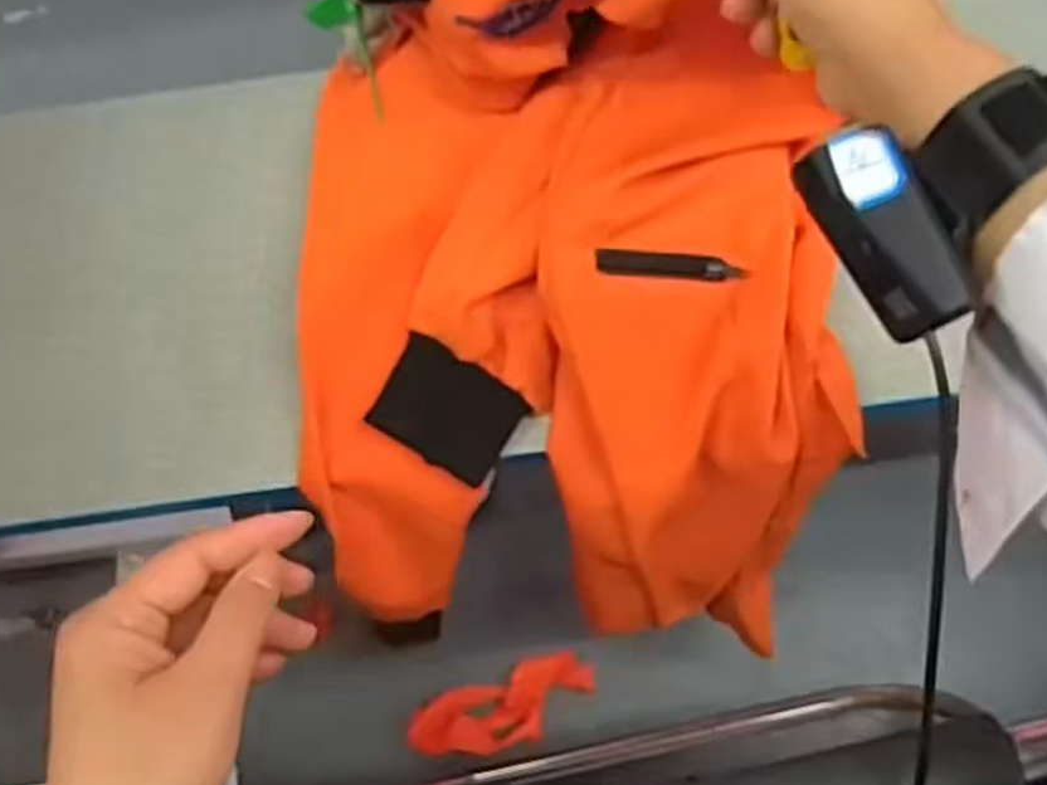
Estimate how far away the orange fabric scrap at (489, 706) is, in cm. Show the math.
Endpoints: (409, 746), (593, 672)
True size ≈ 18.9 cm
Size in the image = √((593 − 409)² + (746 − 672)²) = 198 px
Focal length ≈ 1010 px
Depth = focal length × true size ÷ size in the image = 1010 × 18.9 ÷ 198 = 96.4 cm
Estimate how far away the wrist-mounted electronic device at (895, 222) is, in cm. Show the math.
Endpoints: (830, 136), (940, 329)
True size ≈ 7.3 cm
Size in the image = √((940 − 830)² + (329 − 136)²) = 222 px
Depth = focal length × true size ÷ size in the image = 1010 × 7.3 ÷ 222 = 33.2 cm
